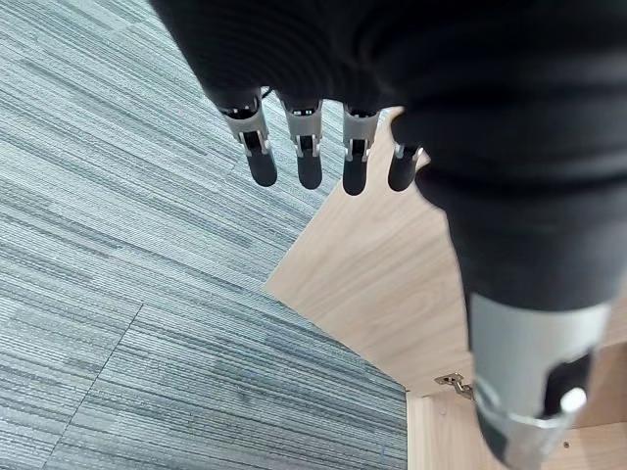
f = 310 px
how far between the spot at (x=135, y=75) and the spot at (x=422, y=393)
a: 187.5 cm
b: 66.0 cm
c: 93.5 cm
d: 132.4 cm
c: 93.5 cm
When you look at this photo, can you tell me which of the two, the spot at (x=370, y=375) or the spot at (x=135, y=75), is positioned farther away from the camera that took it?
a: the spot at (x=135, y=75)
b: the spot at (x=370, y=375)
a: the spot at (x=135, y=75)
How far from the camera would you say the spot at (x=422, y=393) is?
a: 104.9 cm
b: 34.8 cm
c: 60.4 cm
c: 60.4 cm
Does the spot at (x=245, y=206) or the spot at (x=214, y=296) sit farther from the camera?
a: the spot at (x=214, y=296)
b: the spot at (x=245, y=206)
b: the spot at (x=245, y=206)
Tell me the distance from the camera to the spot at (x=8, y=277).
a: 23.3 cm
b: 39.5 cm
b: 39.5 cm
The spot at (x=362, y=58) is how far from the camera?
a: 9.4 cm
b: 6.0 cm
b: 6.0 cm
